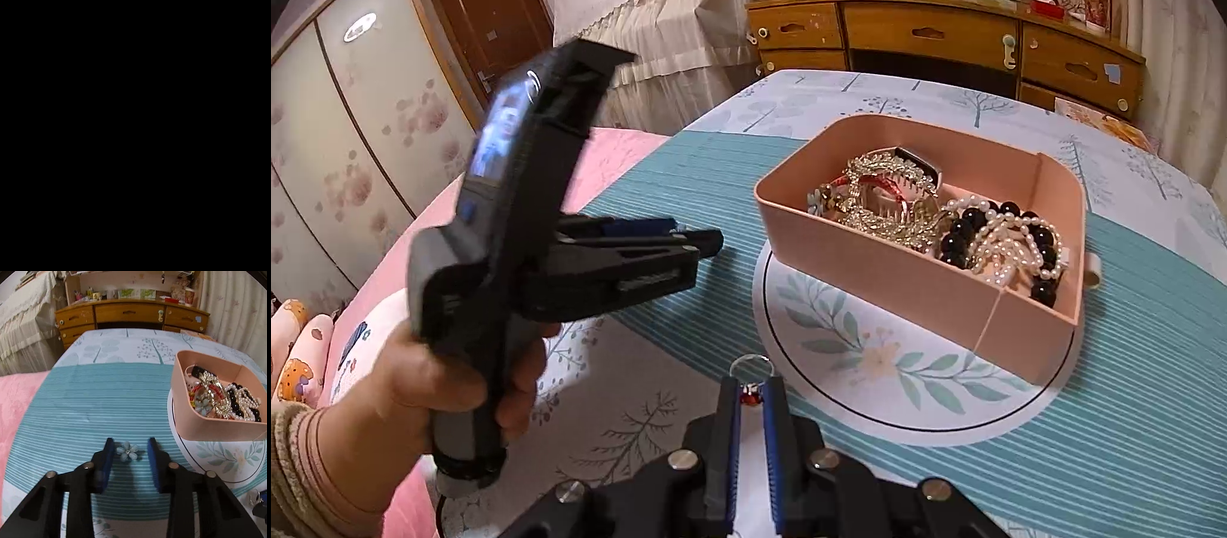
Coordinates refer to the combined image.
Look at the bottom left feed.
The distance from the camera to the gold clip at (224, 410) is 131 millimeters.
The pink box at (191, 415) has a depth from the camera of 102 millimeters.
Looking through the camera, the teal striped cloth at (98, 402) is about 162 millimeters away.
